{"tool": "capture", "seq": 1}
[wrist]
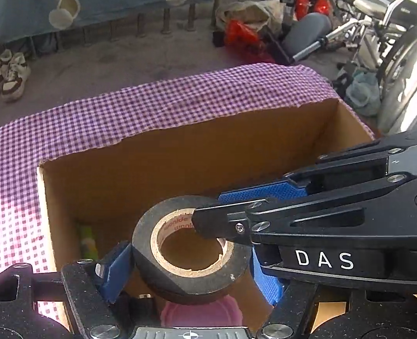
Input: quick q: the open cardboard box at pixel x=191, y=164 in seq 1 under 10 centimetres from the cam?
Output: nope
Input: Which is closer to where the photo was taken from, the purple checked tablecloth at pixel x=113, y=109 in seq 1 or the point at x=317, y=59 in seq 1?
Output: the purple checked tablecloth at pixel x=113, y=109 in seq 1
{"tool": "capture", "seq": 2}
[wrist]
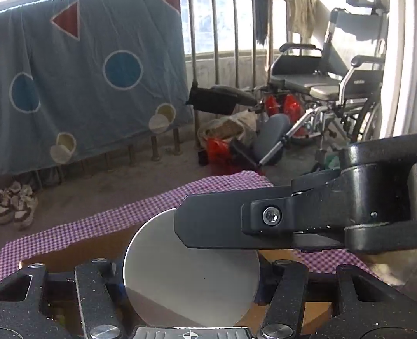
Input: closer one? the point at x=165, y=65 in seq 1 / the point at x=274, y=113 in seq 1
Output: the point at x=274, y=113 in seq 1
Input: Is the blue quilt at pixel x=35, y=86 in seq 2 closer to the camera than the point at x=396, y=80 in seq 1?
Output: nope
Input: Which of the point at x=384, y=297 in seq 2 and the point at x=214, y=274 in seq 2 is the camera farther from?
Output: the point at x=214, y=274 in seq 2
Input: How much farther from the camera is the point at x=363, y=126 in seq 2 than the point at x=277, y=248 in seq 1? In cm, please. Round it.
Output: 107 centimetres
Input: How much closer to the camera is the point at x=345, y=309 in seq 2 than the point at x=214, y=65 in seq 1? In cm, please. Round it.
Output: 120 centimetres
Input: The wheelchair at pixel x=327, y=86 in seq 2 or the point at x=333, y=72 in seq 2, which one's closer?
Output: the wheelchair at pixel x=327, y=86 in seq 2
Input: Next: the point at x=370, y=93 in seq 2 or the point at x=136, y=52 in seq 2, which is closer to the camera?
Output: the point at x=370, y=93 in seq 2
